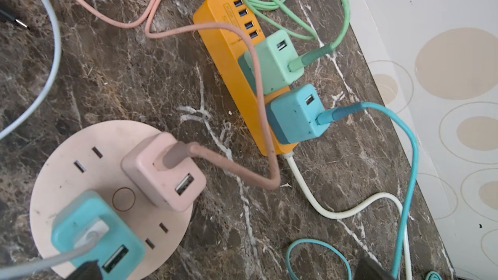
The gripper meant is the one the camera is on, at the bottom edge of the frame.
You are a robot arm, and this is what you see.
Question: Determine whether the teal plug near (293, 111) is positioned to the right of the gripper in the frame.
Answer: yes

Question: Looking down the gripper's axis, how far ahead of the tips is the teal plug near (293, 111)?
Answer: Estimated 13.7 cm.

